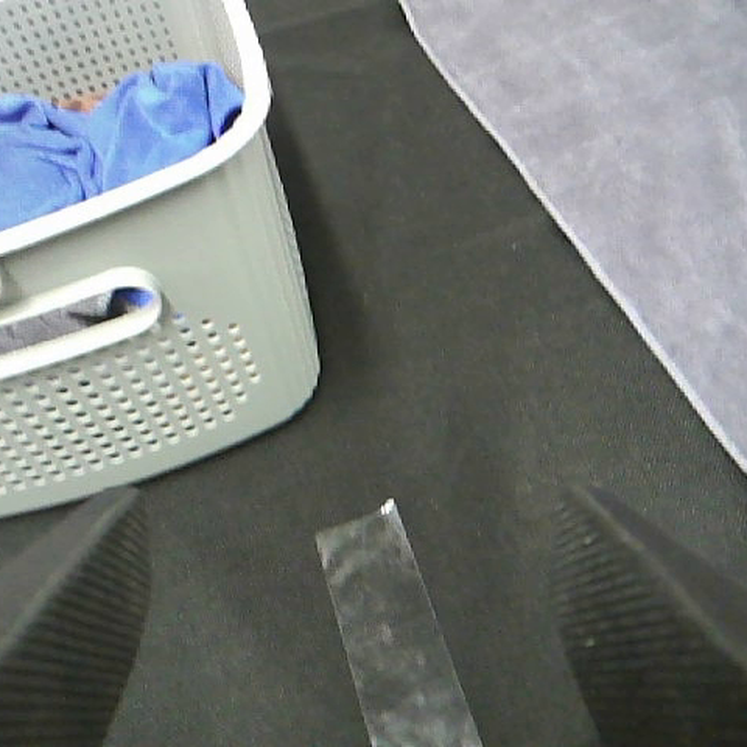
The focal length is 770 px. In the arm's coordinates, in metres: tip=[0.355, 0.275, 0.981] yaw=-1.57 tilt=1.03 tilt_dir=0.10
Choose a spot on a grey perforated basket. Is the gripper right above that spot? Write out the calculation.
Grey perforated basket: pixel (114, 403)
Where the gripper would land: below the image
Gap right in the image: about -0.135 m
Gap up in the image: about 0.150 m
Image right, in the arm's axes = (cos(yaw), sin(yaw)) = (cos(-1.57), sin(-1.57)) = (0.001, -1.000)
Image up, in the arm's axes = (-sin(yaw), cos(yaw)) = (1.000, 0.001)
Move = gap right * image right + gap up * image up = -0.135 * (0.001, -1.000) + 0.150 * (1.000, 0.001) = (0.150, 0.135) m
Goal = tip + move = (0.355, 0.275) + (0.150, 0.135) = (0.505, 0.410) m
Distance to move = sqrt(0.150^2 + 0.135^2) = 0.202 m
Lined up (within 0.02 m)? 0.202 >= 0.02, so no
